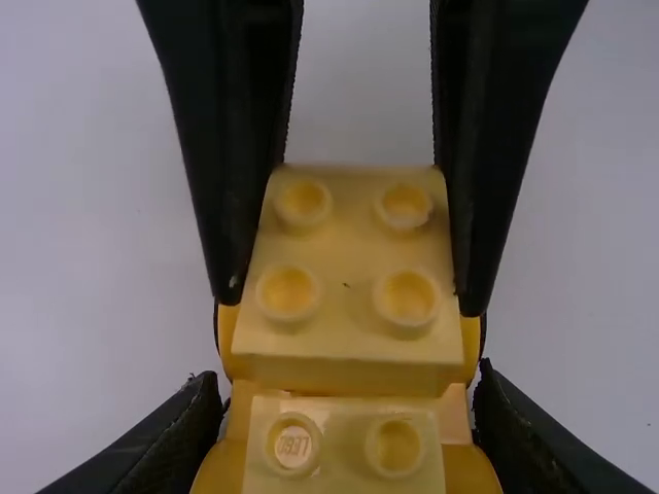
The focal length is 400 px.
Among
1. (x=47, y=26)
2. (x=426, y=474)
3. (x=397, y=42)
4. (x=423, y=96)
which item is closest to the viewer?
(x=426, y=474)

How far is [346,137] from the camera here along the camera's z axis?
16.0cm

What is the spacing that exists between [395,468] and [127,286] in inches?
4.03

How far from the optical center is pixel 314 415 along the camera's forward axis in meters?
0.07

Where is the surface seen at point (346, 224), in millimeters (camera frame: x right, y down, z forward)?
(1, -5, 70)

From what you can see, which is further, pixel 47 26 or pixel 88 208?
pixel 47 26

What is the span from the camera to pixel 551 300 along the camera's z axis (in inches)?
4.71

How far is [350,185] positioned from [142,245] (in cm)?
9.4

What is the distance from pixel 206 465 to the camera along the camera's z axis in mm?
64

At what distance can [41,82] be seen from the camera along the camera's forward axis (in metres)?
0.19

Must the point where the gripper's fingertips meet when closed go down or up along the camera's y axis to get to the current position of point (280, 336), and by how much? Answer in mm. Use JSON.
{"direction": "up", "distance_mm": 21}

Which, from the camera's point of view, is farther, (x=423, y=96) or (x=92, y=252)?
(x=423, y=96)

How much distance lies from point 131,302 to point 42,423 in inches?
1.49

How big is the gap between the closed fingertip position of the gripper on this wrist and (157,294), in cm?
6.8

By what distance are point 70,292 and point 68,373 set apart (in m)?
0.03

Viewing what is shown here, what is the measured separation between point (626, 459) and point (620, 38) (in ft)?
0.62

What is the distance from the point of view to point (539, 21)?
0.153ft

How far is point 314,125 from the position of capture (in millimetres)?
164

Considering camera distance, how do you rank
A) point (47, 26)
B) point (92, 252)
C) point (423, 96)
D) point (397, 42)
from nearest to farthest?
point (92, 252), point (423, 96), point (397, 42), point (47, 26)

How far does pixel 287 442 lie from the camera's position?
6.5 centimetres

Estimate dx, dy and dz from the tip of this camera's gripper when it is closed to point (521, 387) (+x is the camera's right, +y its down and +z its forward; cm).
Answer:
(4.8, 0.2, 1.2)

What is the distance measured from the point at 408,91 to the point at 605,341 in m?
0.12

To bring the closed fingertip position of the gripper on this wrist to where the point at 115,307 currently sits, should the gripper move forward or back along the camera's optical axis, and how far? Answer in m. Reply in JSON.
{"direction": "forward", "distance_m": 0.029}

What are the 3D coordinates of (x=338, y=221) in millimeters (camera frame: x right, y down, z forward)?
(0, -5, 71)

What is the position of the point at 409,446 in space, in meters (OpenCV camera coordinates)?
(0.011, 0.031, 0.063)

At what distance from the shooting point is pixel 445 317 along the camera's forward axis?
6.3 centimetres

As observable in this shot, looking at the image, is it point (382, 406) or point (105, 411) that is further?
point (105, 411)
